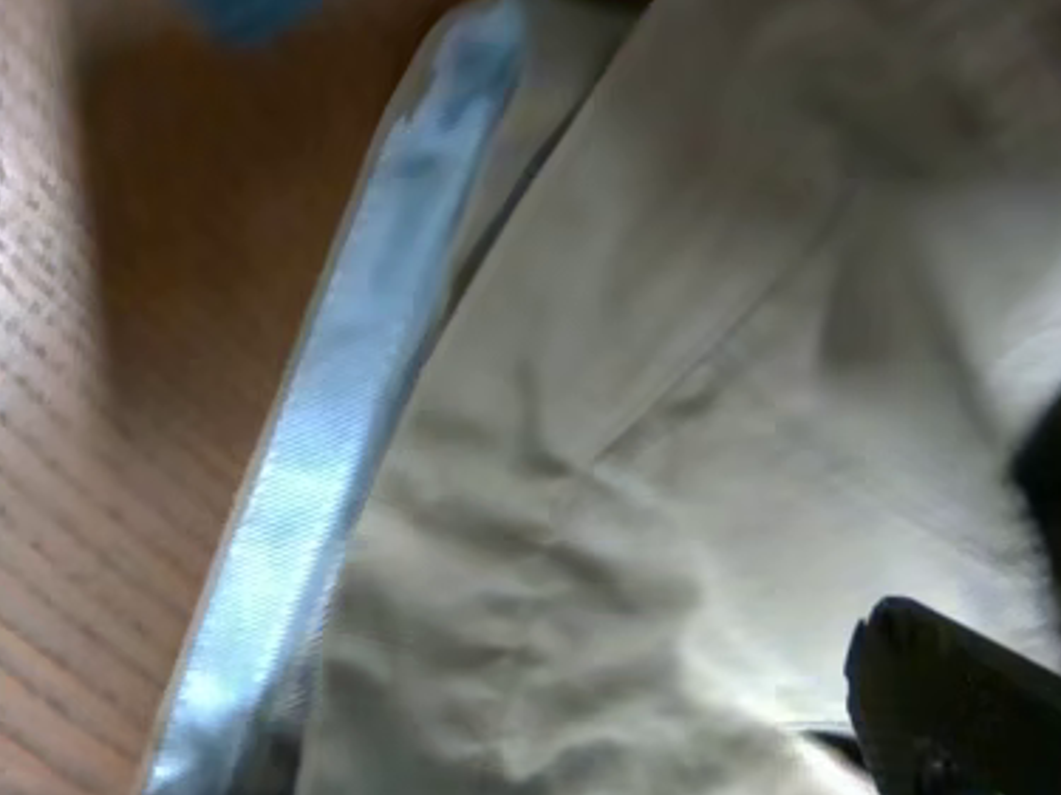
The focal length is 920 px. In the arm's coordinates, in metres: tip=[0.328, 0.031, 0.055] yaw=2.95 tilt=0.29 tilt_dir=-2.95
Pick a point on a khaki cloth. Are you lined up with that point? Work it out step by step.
Khaki cloth: pixel (943, 131)
Spot straight below the gripper: (310, 400)
Gap right in the picture ≈ 0.113 m
Gap up in the picture ≈ 0.043 m
Picture right, in the arm's axes = (cos(yaw), sin(yaw)) = (cos(2.95), sin(2.95)) = (-0.982, 0.190)
Picture up, in the arm's axes = (-sin(yaw), cos(yaw)) = (-0.190, -0.982)
Move = gap right · picture right + gap up · picture up = 0.113 · (-0.982, 0.190) + 0.043 · (-0.190, -0.982) = (-0.119, -0.021) m
Target = tip + move = (0.328, 0.031) + (-0.119, -0.021) = (0.209, 0.010) m
Length of the move = √((-0.119)² + (-0.021)²) = 0.121 m
Lined up (within 0.02 m)? 0.121 ≥ 0.02, so no
